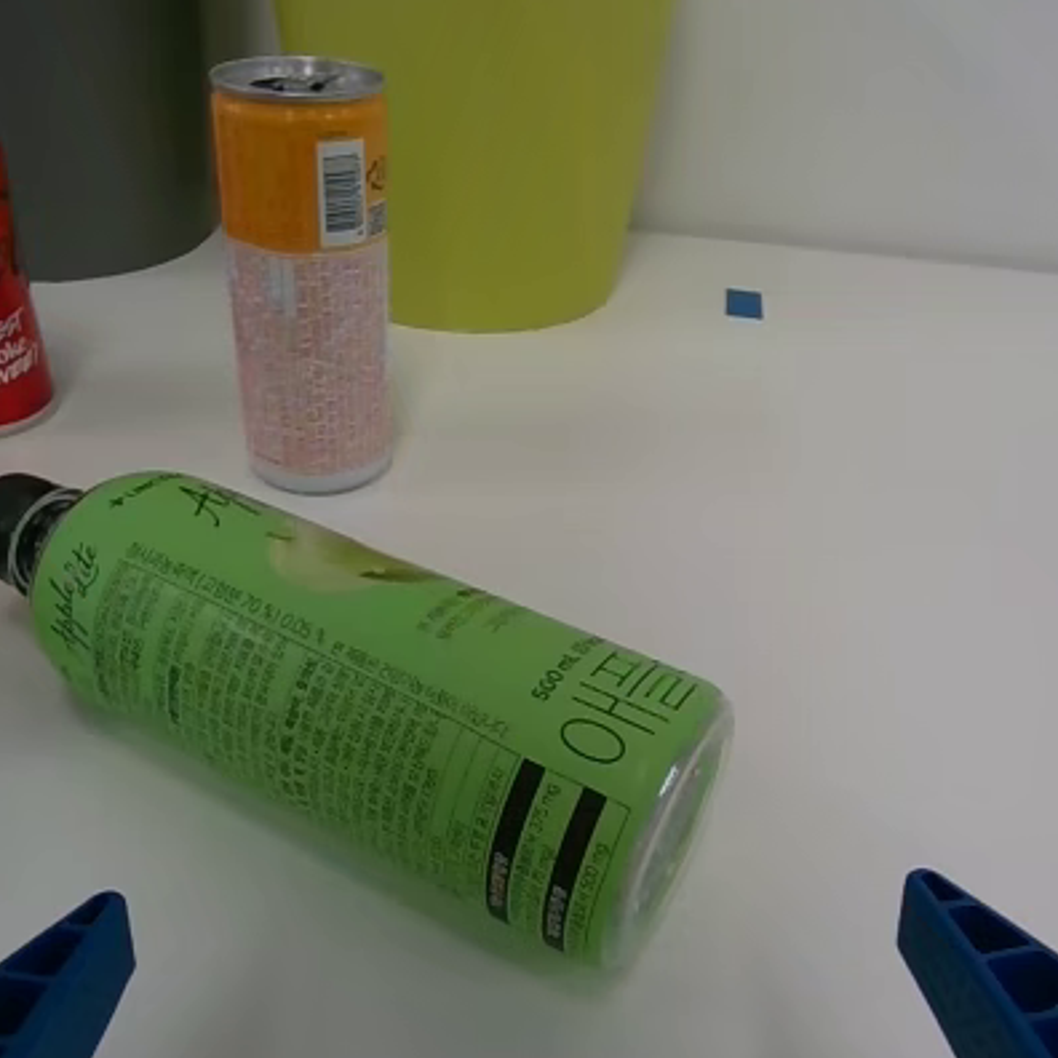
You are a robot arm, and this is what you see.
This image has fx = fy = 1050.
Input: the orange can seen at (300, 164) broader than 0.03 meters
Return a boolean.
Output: True
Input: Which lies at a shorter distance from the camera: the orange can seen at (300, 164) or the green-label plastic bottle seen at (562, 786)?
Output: It's the green-label plastic bottle.
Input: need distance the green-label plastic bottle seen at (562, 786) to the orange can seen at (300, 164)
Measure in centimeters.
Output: That's roughly 20.6 centimeters.
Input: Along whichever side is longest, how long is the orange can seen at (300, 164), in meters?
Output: It measures roughly 0.139 meters.
